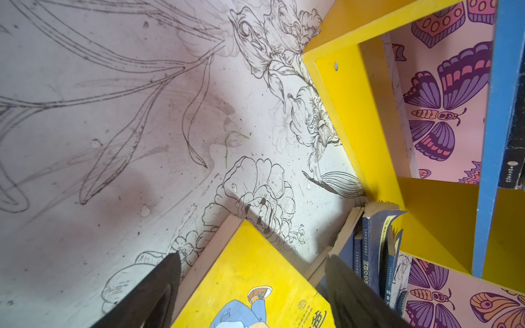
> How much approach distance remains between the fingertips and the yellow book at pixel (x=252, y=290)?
roughly 2.6 cm
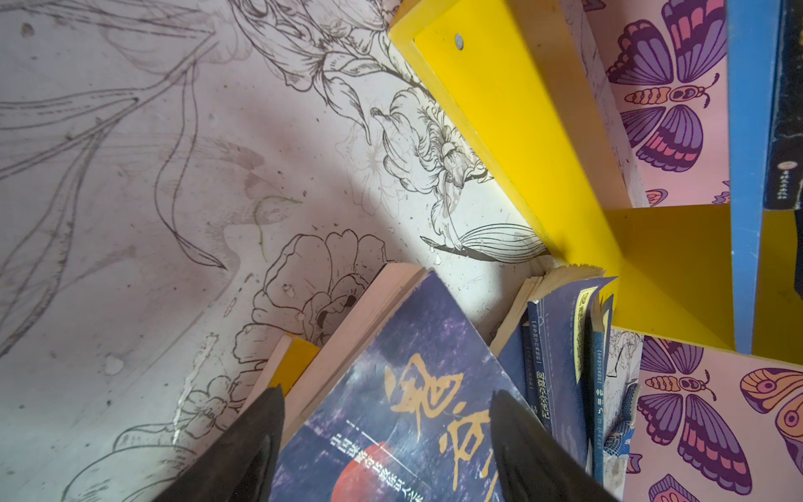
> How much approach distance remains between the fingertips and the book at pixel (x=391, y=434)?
roughly 1.7 cm
